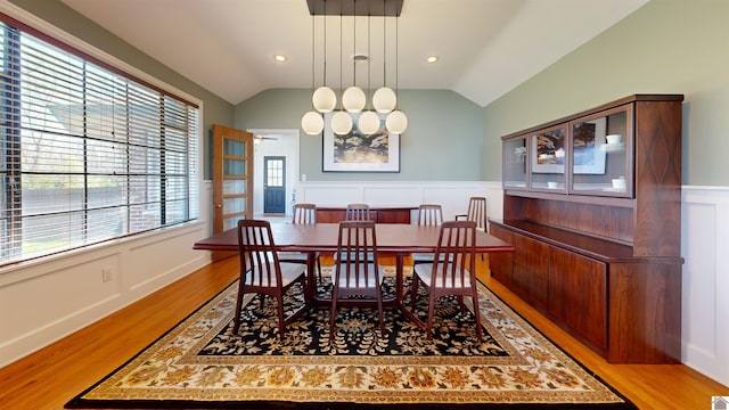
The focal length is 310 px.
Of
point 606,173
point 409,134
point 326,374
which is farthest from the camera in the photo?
point 409,134

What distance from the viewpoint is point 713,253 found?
1.86 meters

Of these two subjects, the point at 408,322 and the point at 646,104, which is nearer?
the point at 646,104

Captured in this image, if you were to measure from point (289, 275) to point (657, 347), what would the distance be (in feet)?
8.54

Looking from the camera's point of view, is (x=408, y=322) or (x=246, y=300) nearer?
(x=408, y=322)

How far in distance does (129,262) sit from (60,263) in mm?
680

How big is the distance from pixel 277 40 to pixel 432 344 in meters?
3.61

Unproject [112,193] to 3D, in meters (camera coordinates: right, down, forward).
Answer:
(-2.36, -0.11, 2.88)

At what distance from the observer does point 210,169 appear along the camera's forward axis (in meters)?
4.57

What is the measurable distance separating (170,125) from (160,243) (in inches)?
55.8

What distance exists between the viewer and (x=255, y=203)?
10.1m

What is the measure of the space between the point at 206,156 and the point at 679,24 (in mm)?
5067

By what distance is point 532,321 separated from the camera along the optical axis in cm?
264

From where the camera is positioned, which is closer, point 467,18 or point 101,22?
point 101,22

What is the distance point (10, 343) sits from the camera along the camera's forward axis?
6.57ft

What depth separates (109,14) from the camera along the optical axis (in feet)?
8.55

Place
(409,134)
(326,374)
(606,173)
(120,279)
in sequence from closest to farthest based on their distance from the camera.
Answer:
(326,374)
(606,173)
(120,279)
(409,134)

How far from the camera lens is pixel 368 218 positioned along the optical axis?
3.71m

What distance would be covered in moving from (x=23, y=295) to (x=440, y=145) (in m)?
5.33

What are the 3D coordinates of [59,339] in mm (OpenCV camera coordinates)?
(-2261, 1002, 2283)

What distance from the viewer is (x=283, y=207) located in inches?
396

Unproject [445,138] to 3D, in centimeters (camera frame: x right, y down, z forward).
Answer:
(147, -120, 555)

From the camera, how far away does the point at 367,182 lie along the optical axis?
18.3 ft
